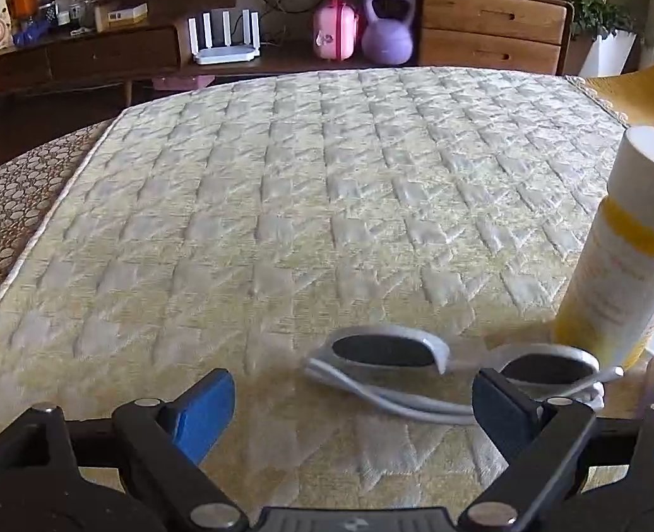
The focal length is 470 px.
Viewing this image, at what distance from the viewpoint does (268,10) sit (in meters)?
1.65

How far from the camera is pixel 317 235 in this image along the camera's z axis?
0.27 metres

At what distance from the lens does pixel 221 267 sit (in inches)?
9.69

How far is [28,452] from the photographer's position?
75 mm

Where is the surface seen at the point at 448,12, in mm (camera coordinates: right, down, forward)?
(382, -815, 1332)

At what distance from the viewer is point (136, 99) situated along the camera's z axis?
1.67 meters

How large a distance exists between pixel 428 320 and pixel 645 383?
10.6cm

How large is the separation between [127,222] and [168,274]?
6.5 centimetres

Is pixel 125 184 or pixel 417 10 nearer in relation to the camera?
pixel 125 184

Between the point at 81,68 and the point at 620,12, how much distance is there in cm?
200.0

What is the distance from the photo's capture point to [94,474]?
6.07 inches

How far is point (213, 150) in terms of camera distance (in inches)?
13.67

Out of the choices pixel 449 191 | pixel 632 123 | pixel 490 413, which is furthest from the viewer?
pixel 632 123

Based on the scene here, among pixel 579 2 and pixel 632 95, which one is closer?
pixel 632 95

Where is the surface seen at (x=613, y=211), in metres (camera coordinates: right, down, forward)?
(0.101, -0.019, 0.144)

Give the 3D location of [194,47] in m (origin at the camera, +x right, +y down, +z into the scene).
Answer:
(-0.493, -0.794, 1.555)

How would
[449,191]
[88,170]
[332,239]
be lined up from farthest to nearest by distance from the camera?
[88,170], [449,191], [332,239]

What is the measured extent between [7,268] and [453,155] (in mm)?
322

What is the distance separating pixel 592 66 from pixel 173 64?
1.48m

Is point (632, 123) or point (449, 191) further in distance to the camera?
point (632, 123)

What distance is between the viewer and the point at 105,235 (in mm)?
270

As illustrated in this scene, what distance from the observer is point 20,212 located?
0.30 meters

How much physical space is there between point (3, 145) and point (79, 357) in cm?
186.0
